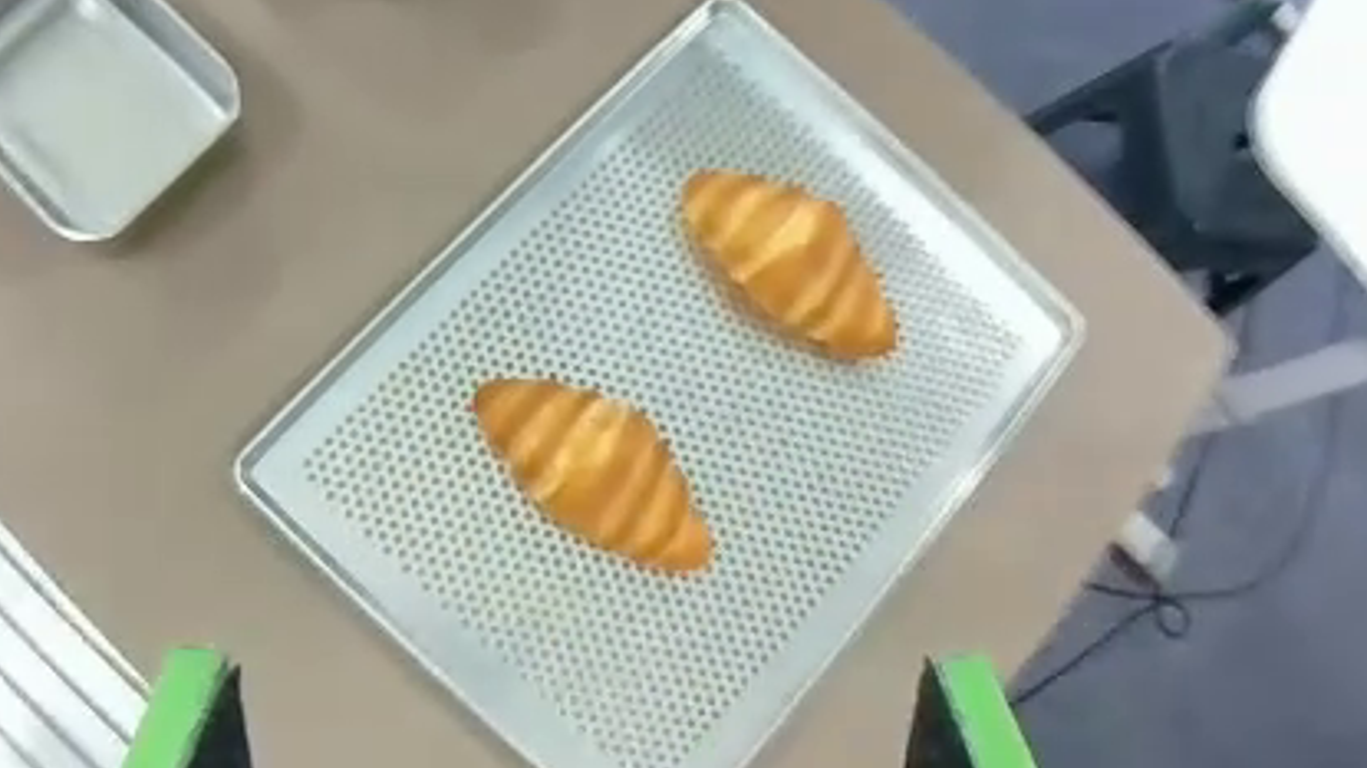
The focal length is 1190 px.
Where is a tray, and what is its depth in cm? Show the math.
Pixel: (914, 509)
Endpoints: (468, 226), (879, 607)
Size in pixels = sqrt((879 - 468)^2 + (607 - 226)^2) = 560 px
Actual size ≈ 31.1 cm
Depth = focal length * actual size / size in pixels = 1190 * 31.1 / 560 = 66.1 cm
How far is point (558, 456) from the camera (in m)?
0.593
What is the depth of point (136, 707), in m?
0.702
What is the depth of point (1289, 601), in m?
1.625
